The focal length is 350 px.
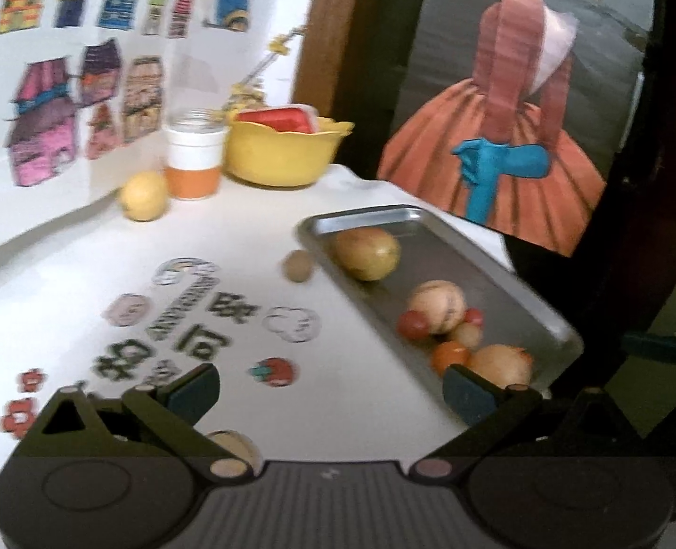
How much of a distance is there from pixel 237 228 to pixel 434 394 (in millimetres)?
269

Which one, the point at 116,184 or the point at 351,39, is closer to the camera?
the point at 116,184

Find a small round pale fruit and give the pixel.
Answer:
[234,446]

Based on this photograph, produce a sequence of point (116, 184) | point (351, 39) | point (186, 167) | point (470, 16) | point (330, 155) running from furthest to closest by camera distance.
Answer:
point (470, 16)
point (351, 39)
point (330, 155)
point (186, 167)
point (116, 184)

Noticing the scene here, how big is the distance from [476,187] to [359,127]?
32.4 cm

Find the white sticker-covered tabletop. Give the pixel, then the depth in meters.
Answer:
(69, 262), 0.254 meters

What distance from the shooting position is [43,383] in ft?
0.51

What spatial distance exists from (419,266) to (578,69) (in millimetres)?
723

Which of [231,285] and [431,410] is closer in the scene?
[431,410]

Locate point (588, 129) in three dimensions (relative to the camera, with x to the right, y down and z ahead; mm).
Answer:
(627, -366, 650)

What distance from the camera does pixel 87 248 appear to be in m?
0.28

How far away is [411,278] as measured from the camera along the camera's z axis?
0.36 meters

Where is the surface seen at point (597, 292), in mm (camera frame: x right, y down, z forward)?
(792, 49, 851)

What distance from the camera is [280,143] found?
42.0 cm

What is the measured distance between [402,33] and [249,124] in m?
0.51

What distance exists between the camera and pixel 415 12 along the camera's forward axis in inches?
24.24

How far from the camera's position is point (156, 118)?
0.35 meters

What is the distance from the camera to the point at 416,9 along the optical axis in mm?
611

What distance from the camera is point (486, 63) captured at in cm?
64.4
